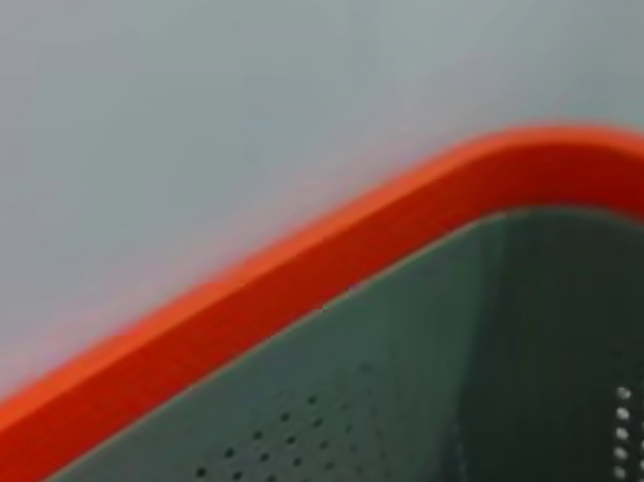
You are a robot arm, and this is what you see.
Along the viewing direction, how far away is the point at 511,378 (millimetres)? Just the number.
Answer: 343
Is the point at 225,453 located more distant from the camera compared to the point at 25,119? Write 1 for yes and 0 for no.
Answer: 1
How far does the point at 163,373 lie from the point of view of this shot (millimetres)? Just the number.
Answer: 262
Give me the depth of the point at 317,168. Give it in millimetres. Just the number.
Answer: 291
